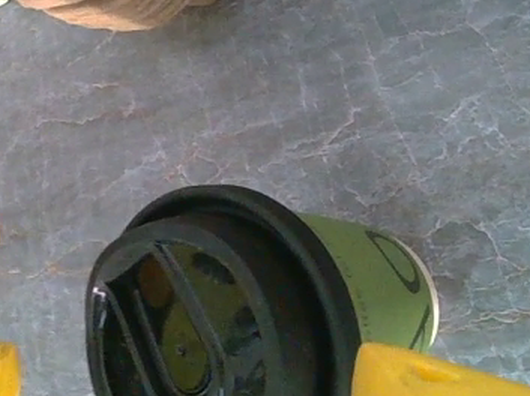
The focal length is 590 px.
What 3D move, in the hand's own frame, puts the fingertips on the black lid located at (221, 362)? 0.8 cm right, 3.7 cm down and 3.8 cm forward
